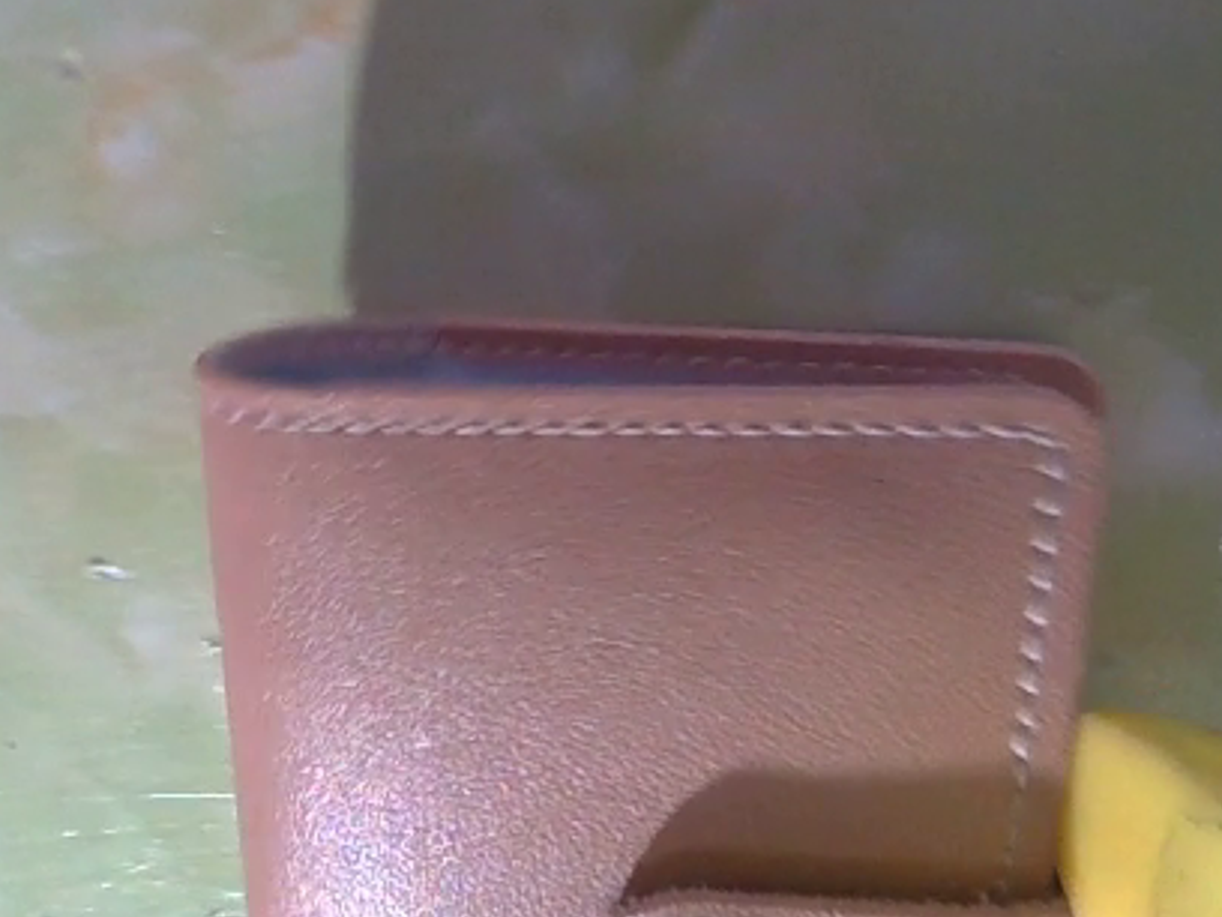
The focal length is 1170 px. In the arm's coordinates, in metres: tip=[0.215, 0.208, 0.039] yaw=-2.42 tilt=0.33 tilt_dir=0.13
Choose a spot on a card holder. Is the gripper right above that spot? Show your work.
Card holder: pixel (651, 660)
Spot straight below the gripper: (473, 782)
Error right in the picture ≈ 0.014 m
Error up in the picture ≈ 0.012 m
Picture right, in the arm's axes = (cos(yaw), sin(yaw)) = (cos(-2.42), sin(-2.42)) = (-0.751, -0.661)
Picture up, in the arm's axes = (-sin(yaw), cos(yaw)) = (0.661, -0.751)
Move = error right * picture right + error up * picture up = 0.014 * (-0.751, -0.661) + 0.012 * (0.661, -0.751) = (-0.003, -0.018) m
Goal = tip + move = (0.215, 0.208) + (-0.003, -0.018) = (0.212, 0.190) m
Distance to move = sqrt((-0.003)^2 + (-0.018)^2) = 0.018 m
Lined up (within 0.02 m)? 0.018 < 0.02, so yes
